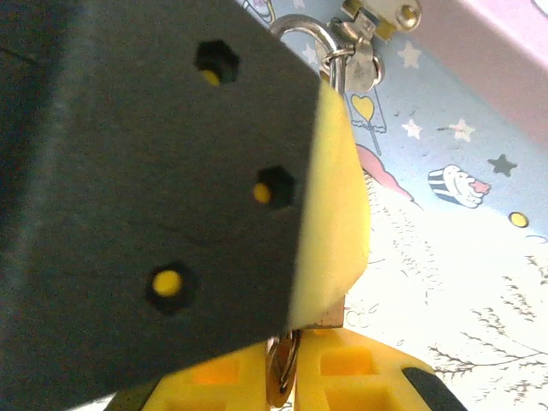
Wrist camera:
Is the gap between the camera and the point at <362, 313> smaller than 0.3m?

Yes.

Distance of the point at <375, 259> relative to the point at <56, 235> in metres?

0.11m.

I need to know which of the point at <473, 163> and the point at <276, 256> is farther from the camera.

The point at <473, 163>.

